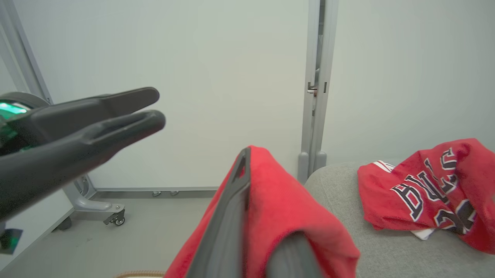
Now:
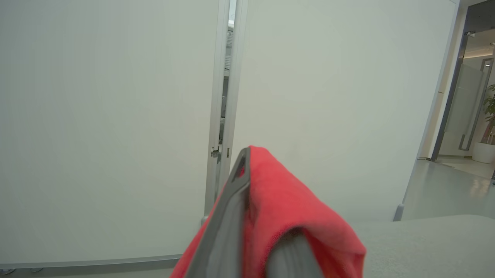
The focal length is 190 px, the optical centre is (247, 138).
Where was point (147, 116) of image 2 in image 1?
[245, 57]
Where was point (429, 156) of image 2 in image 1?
out of view
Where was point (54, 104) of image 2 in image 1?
[171, 58]
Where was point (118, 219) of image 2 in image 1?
[229, 154]
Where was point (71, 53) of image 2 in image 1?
[176, 6]
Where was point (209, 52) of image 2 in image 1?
out of view
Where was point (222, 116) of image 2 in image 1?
[318, 47]
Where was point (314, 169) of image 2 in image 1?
[429, 100]
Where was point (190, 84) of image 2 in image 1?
[283, 15]
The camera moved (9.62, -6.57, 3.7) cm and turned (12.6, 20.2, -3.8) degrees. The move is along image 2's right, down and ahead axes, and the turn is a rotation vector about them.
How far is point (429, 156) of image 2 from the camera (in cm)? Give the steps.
Match in image 1: out of view, so can't triangulate
Depth by eye ~ 300.4 cm
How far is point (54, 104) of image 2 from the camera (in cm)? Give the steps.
Match in image 1: (171, 58)
Lens distortion: too large to triangulate
Depth by eye ~ 50.8 cm
